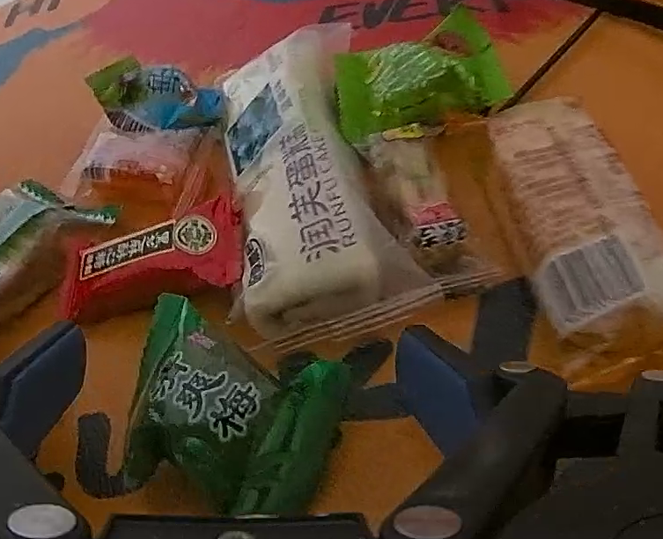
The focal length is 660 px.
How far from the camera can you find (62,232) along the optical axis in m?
0.225

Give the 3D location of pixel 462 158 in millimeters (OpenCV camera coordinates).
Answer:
(45, -37, 220)

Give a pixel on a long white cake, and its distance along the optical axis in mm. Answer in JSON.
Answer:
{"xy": [290, 195], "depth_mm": 185}

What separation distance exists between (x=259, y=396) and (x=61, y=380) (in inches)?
1.62

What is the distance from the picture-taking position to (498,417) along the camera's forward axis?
0.085 metres

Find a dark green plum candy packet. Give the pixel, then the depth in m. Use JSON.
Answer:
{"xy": [217, 416], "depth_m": 0.134}

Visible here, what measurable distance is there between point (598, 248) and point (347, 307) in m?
0.068

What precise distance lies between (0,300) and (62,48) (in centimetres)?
21.2

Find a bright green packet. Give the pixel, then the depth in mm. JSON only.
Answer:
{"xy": [416, 78], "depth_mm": 214}

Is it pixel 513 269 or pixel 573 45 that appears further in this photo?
pixel 573 45

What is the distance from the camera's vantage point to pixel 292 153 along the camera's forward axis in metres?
0.194

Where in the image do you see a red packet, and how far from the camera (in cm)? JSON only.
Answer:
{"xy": [152, 260], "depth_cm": 19.9}

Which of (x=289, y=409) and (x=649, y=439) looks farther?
(x=289, y=409)

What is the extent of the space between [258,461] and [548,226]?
9.3 cm

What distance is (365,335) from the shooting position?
189 millimetres

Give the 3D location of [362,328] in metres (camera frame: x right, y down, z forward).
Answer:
(0.009, 0.017, 0.185)

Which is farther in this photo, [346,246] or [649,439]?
[346,246]

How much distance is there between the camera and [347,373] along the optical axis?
168 millimetres

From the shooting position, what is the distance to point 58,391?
12.2 centimetres

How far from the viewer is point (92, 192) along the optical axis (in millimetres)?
248

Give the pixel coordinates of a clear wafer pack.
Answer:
(585, 212)

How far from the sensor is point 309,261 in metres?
0.174
